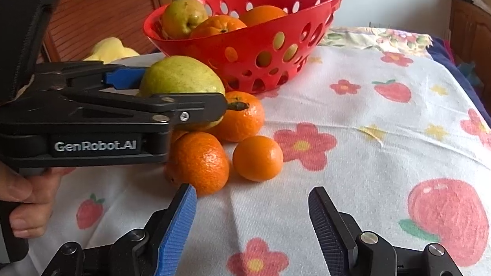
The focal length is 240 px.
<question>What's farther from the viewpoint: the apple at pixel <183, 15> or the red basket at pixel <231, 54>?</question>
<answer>apple</answer>
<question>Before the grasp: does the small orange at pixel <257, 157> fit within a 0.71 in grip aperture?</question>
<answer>no</answer>
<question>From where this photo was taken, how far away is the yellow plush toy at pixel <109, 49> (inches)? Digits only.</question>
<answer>26.3</answer>
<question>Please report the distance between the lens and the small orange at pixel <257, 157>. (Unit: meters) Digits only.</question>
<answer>0.164</answer>
